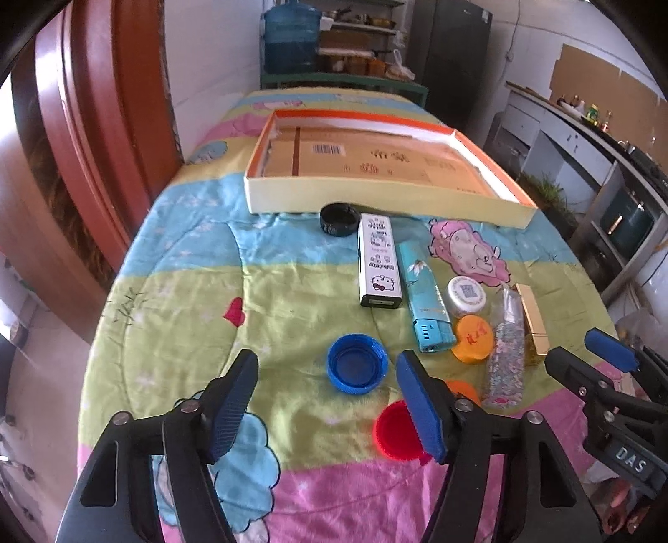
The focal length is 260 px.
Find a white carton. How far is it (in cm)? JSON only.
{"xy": [379, 259], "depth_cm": 16.5}
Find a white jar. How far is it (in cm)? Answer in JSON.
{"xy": [466, 295], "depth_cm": 14.9}
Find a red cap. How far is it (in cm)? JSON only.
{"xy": [397, 430], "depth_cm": 10.4}
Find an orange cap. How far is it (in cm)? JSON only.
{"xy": [473, 337], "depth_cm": 13.2}
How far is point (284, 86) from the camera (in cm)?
140.5
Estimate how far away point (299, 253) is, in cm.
17.4
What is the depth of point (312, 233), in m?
0.187
